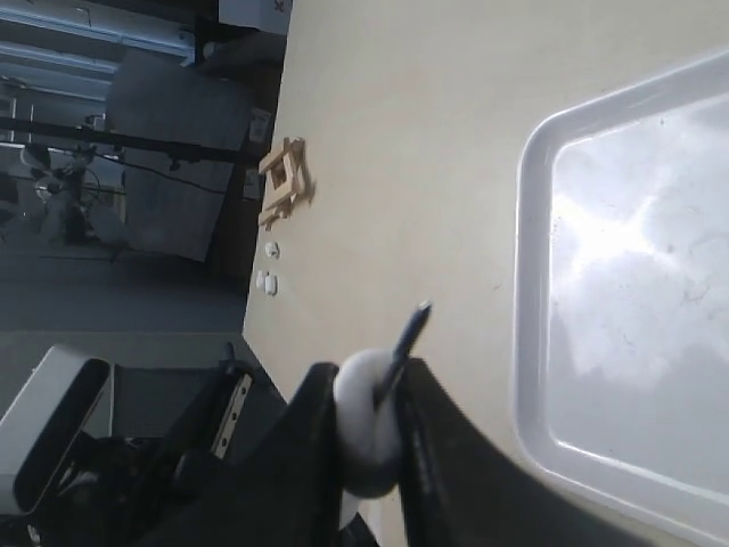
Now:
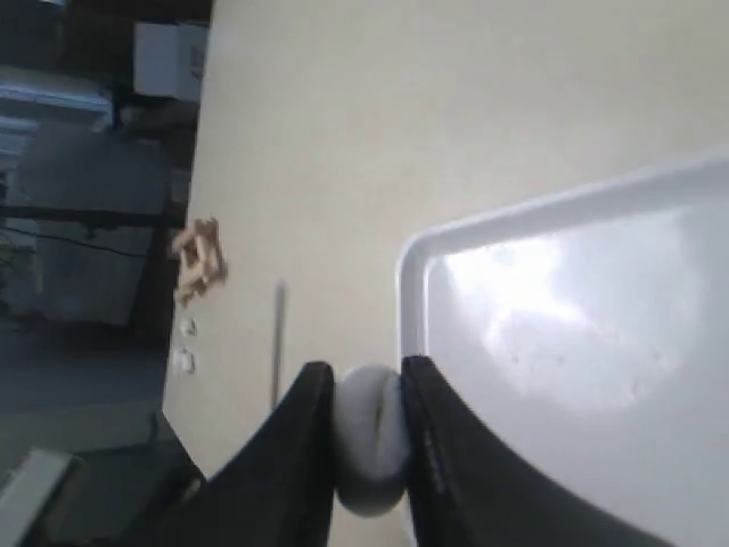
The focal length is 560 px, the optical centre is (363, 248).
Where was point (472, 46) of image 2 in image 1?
out of view
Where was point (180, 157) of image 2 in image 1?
[259, 96]
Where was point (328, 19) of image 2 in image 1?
out of view
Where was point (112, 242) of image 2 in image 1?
[193, 176]
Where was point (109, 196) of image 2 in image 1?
[192, 131]
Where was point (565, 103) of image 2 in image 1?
out of view
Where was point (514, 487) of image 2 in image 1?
on the gripper
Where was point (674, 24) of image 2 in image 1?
out of view
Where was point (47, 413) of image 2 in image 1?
[132, 333]
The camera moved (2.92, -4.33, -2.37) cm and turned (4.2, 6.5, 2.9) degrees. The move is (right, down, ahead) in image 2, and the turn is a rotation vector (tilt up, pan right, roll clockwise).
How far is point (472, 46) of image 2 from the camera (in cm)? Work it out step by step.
In image 1: out of view, so can't triangulate
Estimated depth ≈ 34.1 cm
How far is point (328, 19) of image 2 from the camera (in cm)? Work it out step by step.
In image 1: out of view, so can't triangulate
Estimated depth ≈ 51.8 cm
